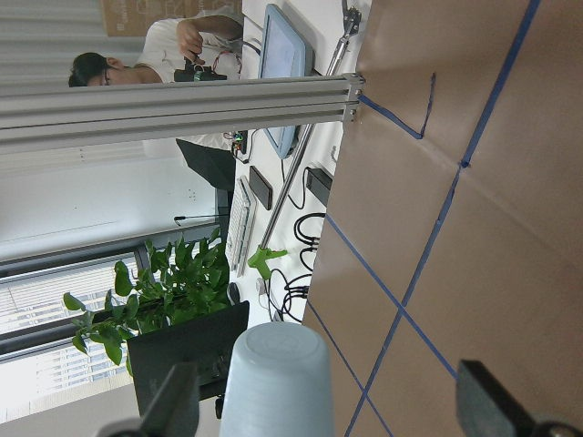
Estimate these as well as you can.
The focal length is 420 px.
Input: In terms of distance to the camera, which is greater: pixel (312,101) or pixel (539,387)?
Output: pixel (312,101)
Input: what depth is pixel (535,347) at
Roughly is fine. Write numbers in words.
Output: four hundred thirty-eight millimetres
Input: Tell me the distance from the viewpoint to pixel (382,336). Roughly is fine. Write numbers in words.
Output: six hundred ninety-three millimetres
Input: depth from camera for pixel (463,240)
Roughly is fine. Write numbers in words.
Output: five hundred millimetres
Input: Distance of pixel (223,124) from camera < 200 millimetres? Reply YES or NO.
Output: NO
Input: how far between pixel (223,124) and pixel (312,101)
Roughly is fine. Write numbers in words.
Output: one hundred thirty millimetres
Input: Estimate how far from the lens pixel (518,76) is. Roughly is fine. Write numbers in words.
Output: four hundred one millimetres
